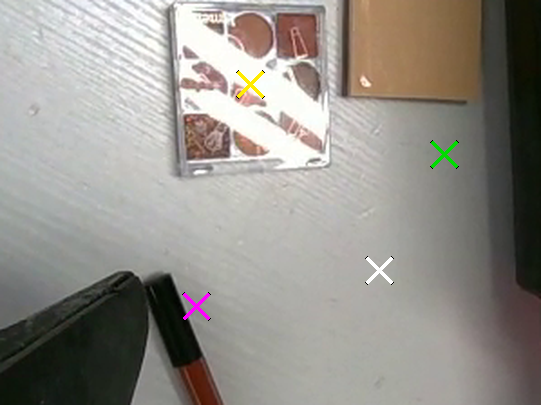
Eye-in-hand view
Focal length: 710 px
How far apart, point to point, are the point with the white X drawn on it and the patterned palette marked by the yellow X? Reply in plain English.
Around 10.7 cm, point to point.

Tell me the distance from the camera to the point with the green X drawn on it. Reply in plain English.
The depth is 34.1 cm.

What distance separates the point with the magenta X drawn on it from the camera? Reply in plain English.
About 31.4 cm.

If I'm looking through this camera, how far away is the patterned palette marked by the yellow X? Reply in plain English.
Approximately 30.7 cm.

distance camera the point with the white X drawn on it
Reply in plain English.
33.7 cm from the camera.

